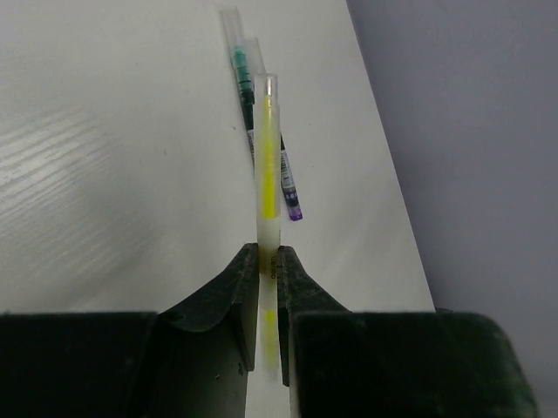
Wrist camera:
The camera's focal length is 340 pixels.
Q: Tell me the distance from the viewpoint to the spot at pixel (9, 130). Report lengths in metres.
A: Around 0.143 metres.
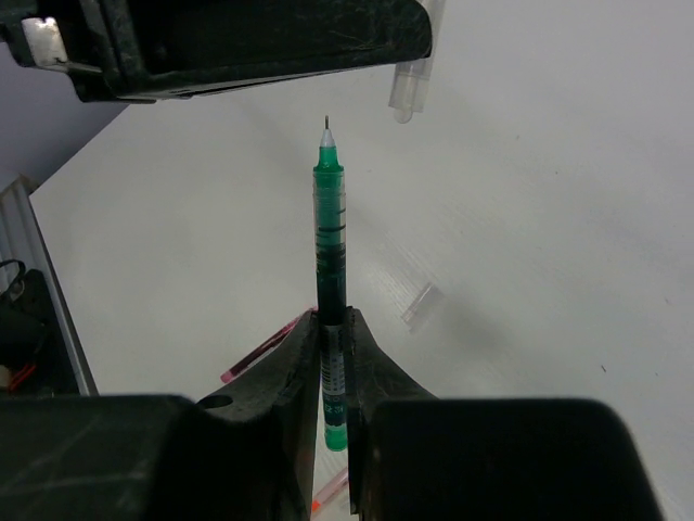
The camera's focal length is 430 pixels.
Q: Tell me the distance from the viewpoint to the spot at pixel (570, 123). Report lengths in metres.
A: Around 0.376 metres.
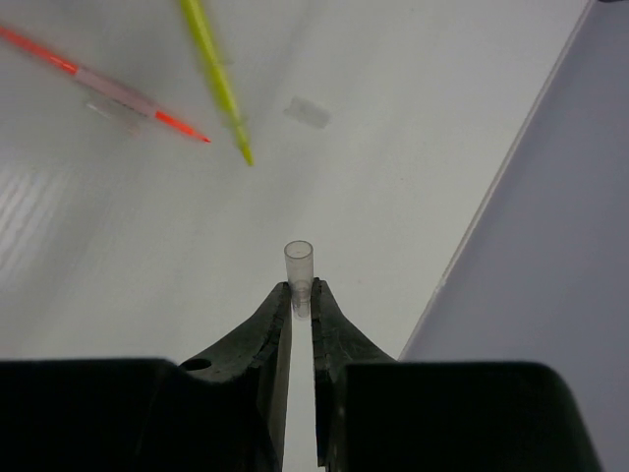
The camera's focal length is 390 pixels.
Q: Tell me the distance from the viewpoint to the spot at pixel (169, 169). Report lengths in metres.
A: Around 0.277 metres.
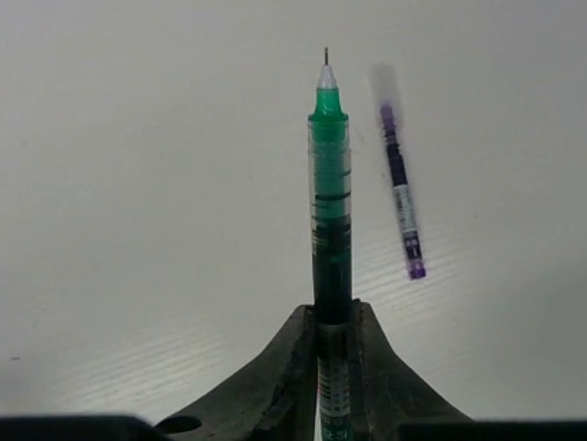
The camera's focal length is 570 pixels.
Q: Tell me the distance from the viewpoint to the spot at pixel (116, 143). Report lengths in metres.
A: Around 0.374 metres.
